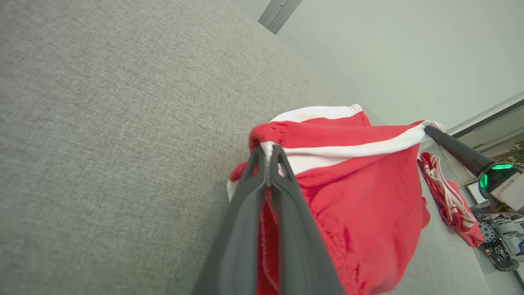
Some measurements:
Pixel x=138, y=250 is 0.0 centimeters above the table.
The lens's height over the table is 12.7 centimeters.
